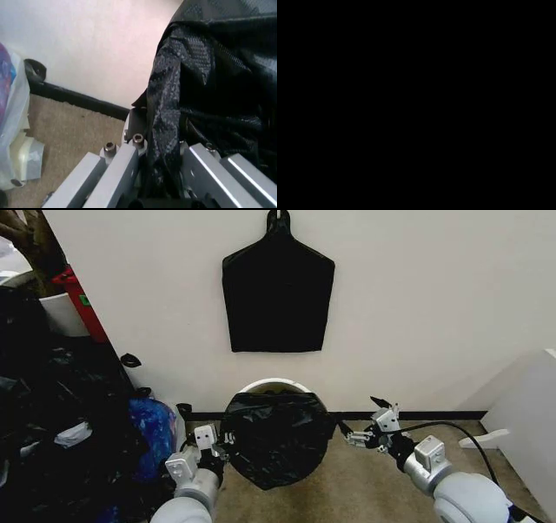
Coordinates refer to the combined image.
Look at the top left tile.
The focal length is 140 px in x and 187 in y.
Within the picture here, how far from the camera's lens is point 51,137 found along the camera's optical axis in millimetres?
443

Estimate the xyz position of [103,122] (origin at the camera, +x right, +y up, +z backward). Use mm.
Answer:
(-133, -49, -550)

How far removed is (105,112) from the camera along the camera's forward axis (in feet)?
1.839

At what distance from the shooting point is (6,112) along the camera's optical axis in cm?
32.1

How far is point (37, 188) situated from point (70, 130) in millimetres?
154

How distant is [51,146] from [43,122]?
2.93 inches

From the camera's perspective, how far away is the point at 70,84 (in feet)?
1.625

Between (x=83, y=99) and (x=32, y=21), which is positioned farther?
(x=83, y=99)

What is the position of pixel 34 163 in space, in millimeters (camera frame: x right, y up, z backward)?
(-267, -112, -359)

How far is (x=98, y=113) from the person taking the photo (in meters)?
0.560

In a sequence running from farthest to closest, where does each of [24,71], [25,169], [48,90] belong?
[48,90] → [24,71] → [25,169]

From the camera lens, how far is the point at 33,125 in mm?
441

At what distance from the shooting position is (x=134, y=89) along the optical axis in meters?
0.508

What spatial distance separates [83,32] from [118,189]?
40.8 centimetres

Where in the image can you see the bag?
(164,130)

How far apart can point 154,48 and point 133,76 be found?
0.102 meters

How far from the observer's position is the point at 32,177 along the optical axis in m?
0.360

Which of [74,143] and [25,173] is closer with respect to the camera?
[25,173]
